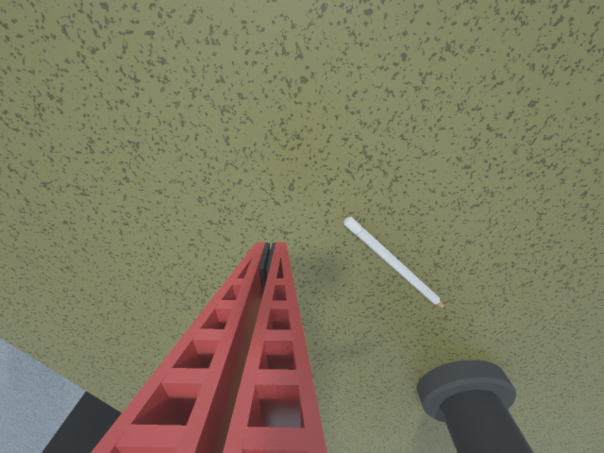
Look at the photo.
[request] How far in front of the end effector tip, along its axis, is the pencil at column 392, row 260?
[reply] 0.055 m more.
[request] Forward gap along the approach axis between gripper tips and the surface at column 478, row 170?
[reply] It's 0.061 m.
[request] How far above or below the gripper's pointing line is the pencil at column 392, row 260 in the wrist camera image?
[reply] About 0.042 m down.
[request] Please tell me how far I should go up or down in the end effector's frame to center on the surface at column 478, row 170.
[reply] 0.022 m up in the tool frame.
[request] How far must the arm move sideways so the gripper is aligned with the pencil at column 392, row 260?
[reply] About 0.077 m to the right.
